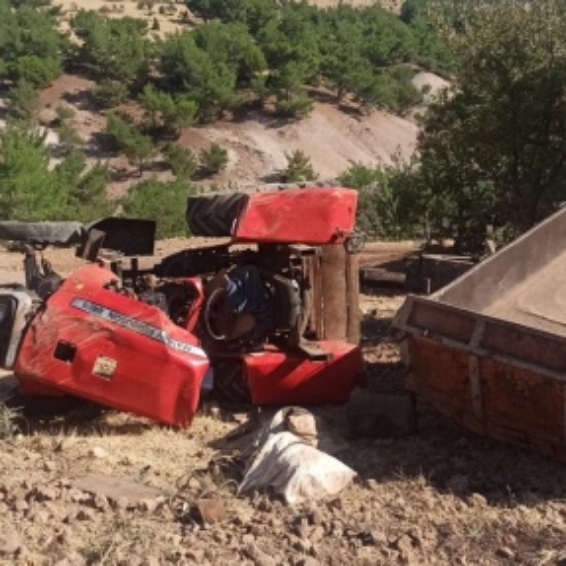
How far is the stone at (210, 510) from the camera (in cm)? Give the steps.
Edge pixels: (196, 510), (226, 510)
Real span ≈ 16.5 cm
Span in pixels = 226 - 196 = 30 px
Focal length ≈ 1100 px
Depth = focal length × real span / span in pixels = 1100 × 16.5 / 30 = 605.0 cm
